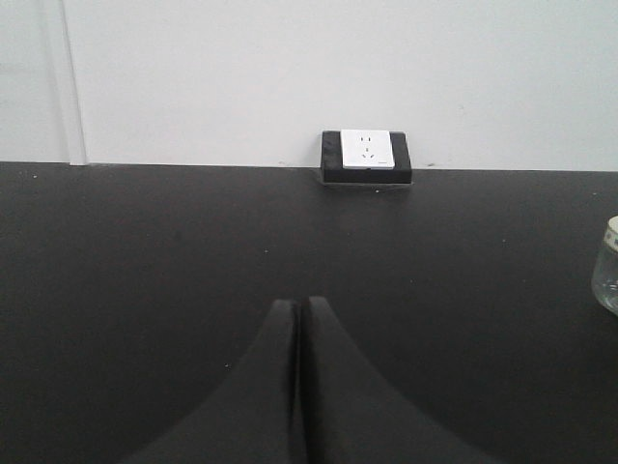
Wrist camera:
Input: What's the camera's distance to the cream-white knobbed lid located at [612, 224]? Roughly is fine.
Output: 17 in
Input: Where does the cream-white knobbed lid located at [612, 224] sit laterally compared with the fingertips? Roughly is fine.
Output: right: 11 in
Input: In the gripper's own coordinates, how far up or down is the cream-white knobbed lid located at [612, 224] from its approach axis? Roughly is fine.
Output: down: 4 in
